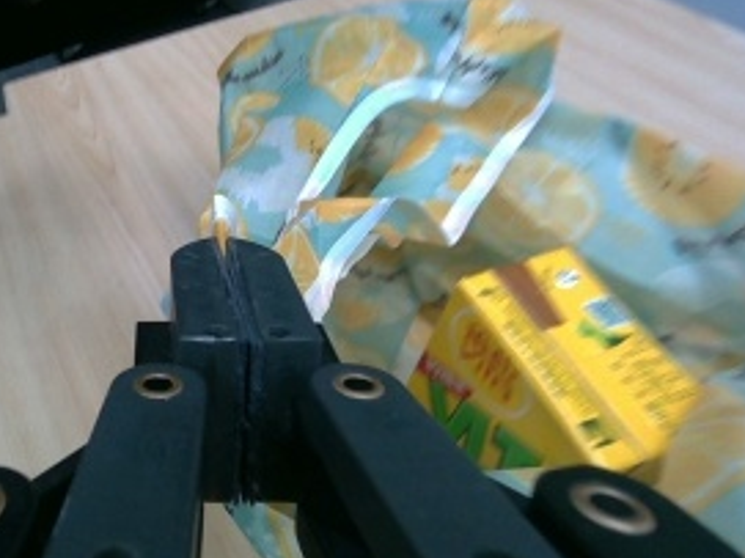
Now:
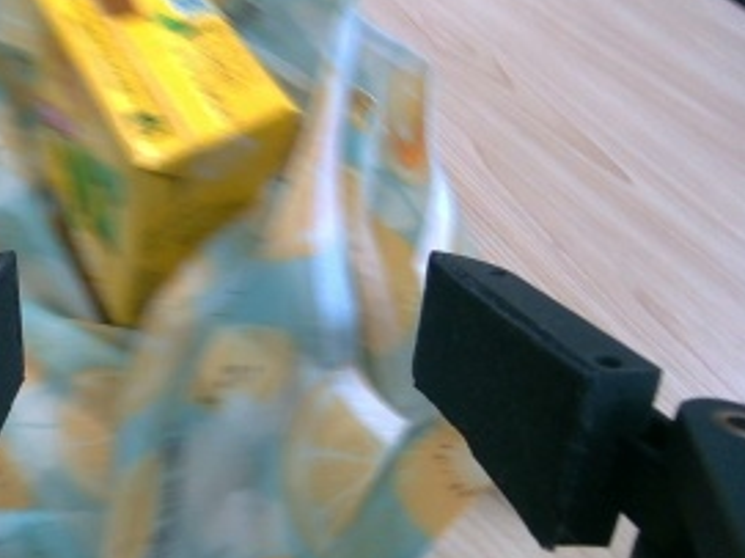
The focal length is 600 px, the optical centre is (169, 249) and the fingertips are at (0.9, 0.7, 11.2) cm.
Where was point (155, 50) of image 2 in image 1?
[584, 356]
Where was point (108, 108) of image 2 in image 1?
[561, 415]
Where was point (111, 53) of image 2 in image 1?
[546, 358]
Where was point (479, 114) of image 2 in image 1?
out of view
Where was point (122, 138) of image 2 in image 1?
[580, 446]
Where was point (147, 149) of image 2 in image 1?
[603, 460]
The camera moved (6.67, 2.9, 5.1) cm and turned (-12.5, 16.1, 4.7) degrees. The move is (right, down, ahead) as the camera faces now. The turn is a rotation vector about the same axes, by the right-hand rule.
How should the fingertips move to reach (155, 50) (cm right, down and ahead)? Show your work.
In image 1: (584, 356)
Lens distortion: small
Without the rotation = (584, 356) rotated by (12.5, -16.1, -4.7) degrees = (369, 195)
Shift in x = 369 - 155 = 214 px
Pixels from centre = 369 - 169 = 200 px
Depth = (focal length * move right - pixels from centre * move ahead) / shift = (600 * 6.67 - 200 * 5.1) / 214 = (4002 - 1020) / 214 = 2982 / 214 = 13.9 cm
Right of the camera = (x - centre x) * depth / focal length = (155 - 169) * 13.9 / 600 = -0.3 cm
Down from the camera = (y - centre y) * depth / focal length = (50 - 249) * 13.9 / 600 = -4.6 cm
Offset = (right, down, depth) - fingertips = (-0.3, -4.6, 13.9) - (0.9, 0.7, 11.2) = (-1.2, -5.3, 2.7) cm
If I closed now, would that point be between the fingertips? no
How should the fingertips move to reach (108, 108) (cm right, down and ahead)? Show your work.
In image 1: (561, 415)
Lens distortion: small
Without the rotation = (561, 415) rotated by (12.5, -16.1, -4.7) degrees = (351, 246)
Shift in x = 351 - 108 = 243 px
Pixels from centre = 351 - 169 = 182 px
Depth = (focal length * move right - pixels from centre * move ahead) / shift = (600 * 6.67 - 182 * 5.1) / 243 = (4002 - 928.2) / 243 = 3073.8 / 243 = 12.6 cm
Right of the camera = (x - centre x) * depth / focal length = (108 - 169) * 12.6 / 600 = -1.3 cm
Down from the camera = (y - centre y) * depth / focal length = (108 - 249) * 12.6 / 600 = -3.0 cm
Offset = (right, down, depth) - fingertips = (-1.3, -3.0, 12.6) - (0.9, 0.7, 11.2) = (-2.2, -3.7, 1.4) cm
If I closed now, would that point be between the fingertips? no
